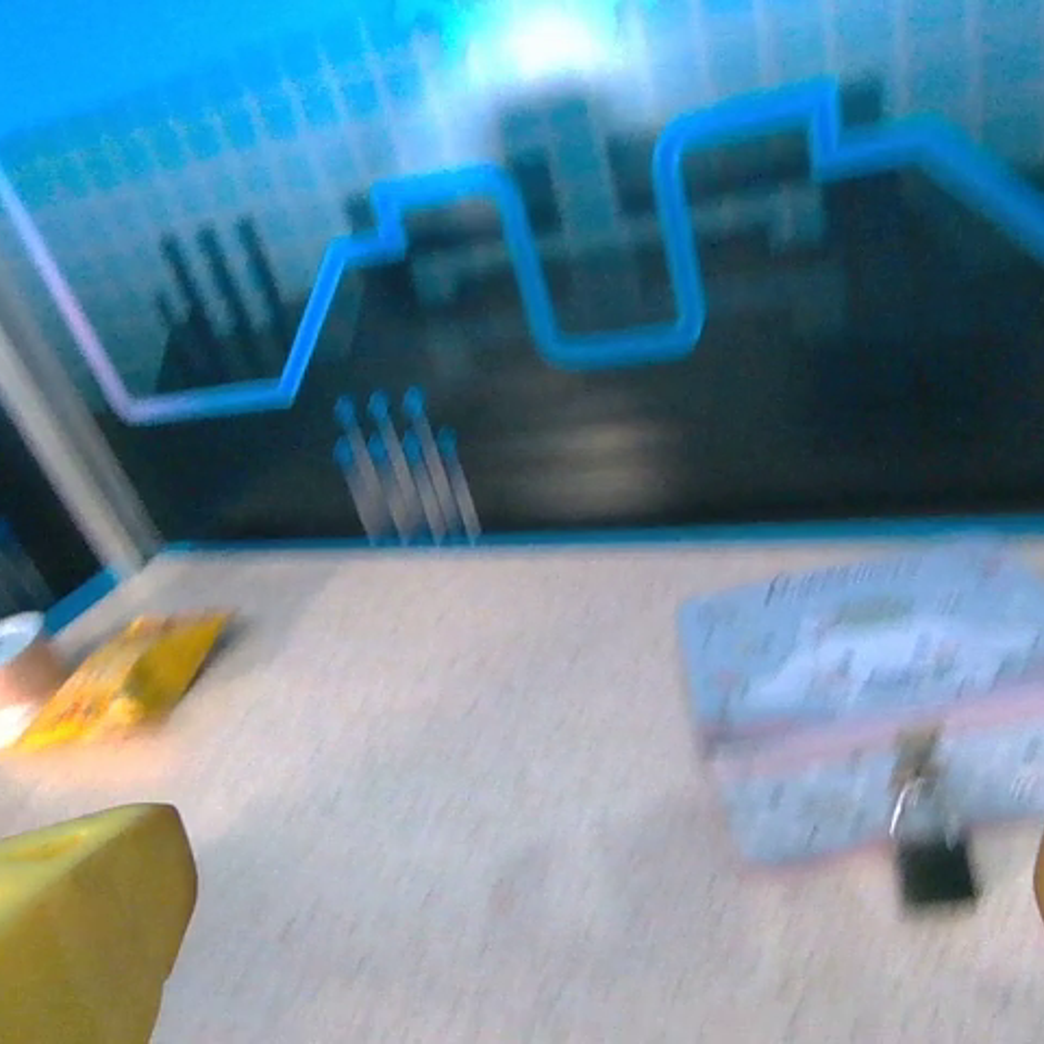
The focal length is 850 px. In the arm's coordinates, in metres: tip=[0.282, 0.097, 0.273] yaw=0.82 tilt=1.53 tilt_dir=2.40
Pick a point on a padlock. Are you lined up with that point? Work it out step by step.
Padlock: pixel (934, 866)
Where the gripper would land, going straight down: below the image
Error right in the image ≈ 0.082 m
Error up in the image ≈ 0.178 m
Image right, in the arm's axes = (cos(yaw), sin(yaw)) = (cos(0.82), sin(0.82)) = (0.682, 0.731)
Image up, in the arm's axes = (-sin(yaw), cos(yaw)) = (-0.731, 0.682)
Move = error right × image right + error up × image up = 0.082 × (0.682, 0.731) + 0.178 × (-0.731, 0.682) = (-0.074, 0.181) m
Goal = tip + move = (0.282, 0.097) + (-0.074, 0.181) = (0.208, 0.278) m
Length of the move = √((-0.074)² + 0.181²) = 0.196 m
Lined up (within 0.02 m)? 0.196 ≥ 0.02, so no
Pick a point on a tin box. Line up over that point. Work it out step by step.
Tin box: pixel (890, 675)
Where the gripper would land, going straight down: below the image
Error right in the image ≈ 0.084 m
Error up in the image ≈ 0.231 m
Image right, in the arm's axes = (cos(yaw), sin(yaw)) = (cos(0.82), sin(0.82)) = (0.682, 0.731)
Image up, in the arm's axes = (-sin(yaw), cos(yaw)) = (-0.731, 0.682)
Move = error right × image right + error up × image up = 0.084 × (0.682, 0.731) + 0.231 × (-0.731, 0.682) = (-0.112, 0.219) m
Goal = tip + move = (0.282, 0.097) + (-0.112, 0.219) = (0.170, 0.316) m
Length of the move = √((-0.112)² + 0.219²) = 0.246 m
Lined up before moving (within 0.02 m)? 0.246 ≥ 0.02, so no
